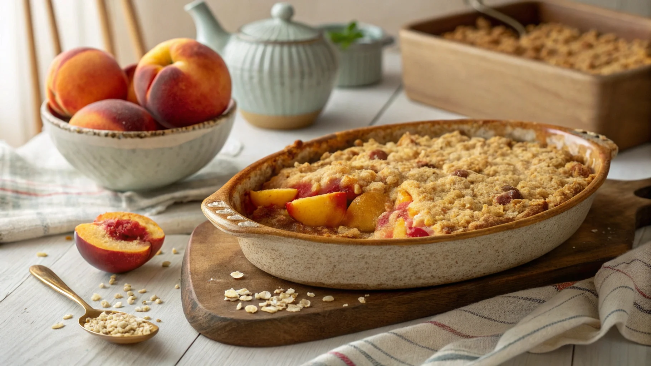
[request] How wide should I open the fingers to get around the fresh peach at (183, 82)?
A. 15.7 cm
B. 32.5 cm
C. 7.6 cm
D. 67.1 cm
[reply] C
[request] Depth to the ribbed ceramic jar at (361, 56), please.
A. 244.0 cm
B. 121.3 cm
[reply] B
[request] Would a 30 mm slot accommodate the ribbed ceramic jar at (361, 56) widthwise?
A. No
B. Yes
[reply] A
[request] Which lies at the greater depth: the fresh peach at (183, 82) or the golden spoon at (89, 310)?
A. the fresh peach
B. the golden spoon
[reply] A
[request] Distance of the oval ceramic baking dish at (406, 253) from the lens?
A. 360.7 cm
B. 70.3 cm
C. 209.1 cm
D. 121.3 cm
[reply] B
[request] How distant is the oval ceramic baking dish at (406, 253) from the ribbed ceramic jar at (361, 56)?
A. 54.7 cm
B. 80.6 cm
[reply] A
